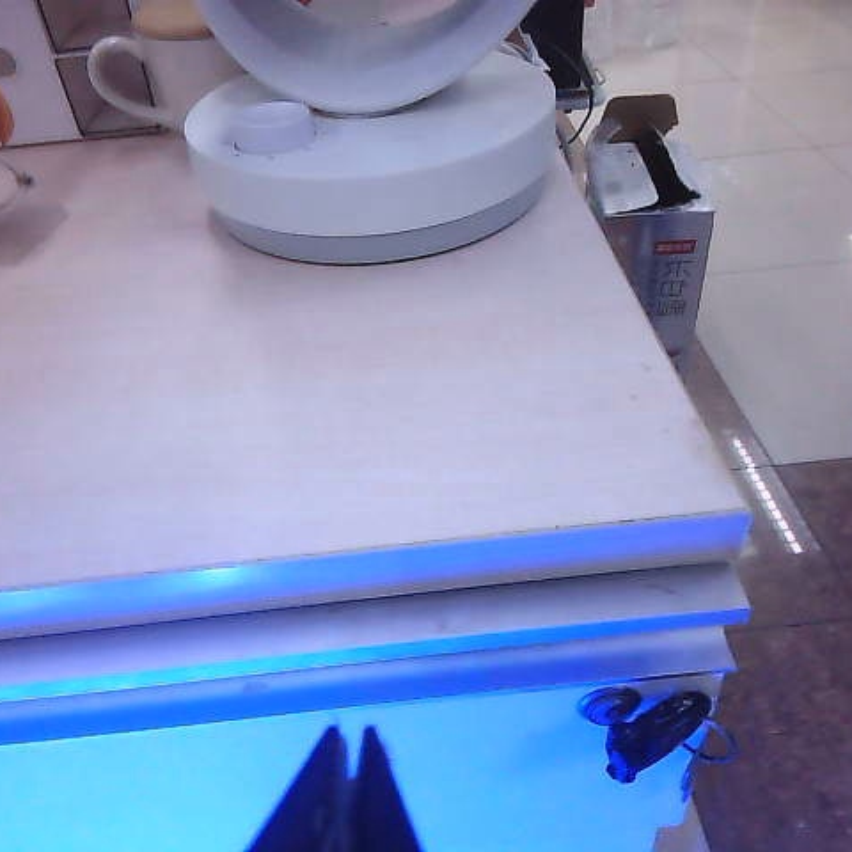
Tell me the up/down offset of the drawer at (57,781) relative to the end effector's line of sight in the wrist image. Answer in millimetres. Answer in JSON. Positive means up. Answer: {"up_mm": -193}
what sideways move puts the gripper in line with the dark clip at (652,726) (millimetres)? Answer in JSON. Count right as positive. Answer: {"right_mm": 89}
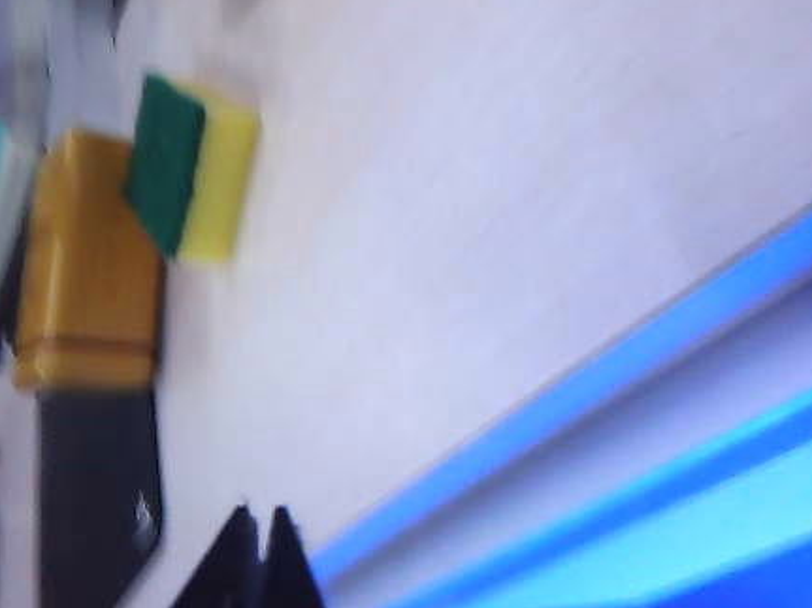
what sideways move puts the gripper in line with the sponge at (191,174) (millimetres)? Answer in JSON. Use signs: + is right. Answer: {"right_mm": -61}
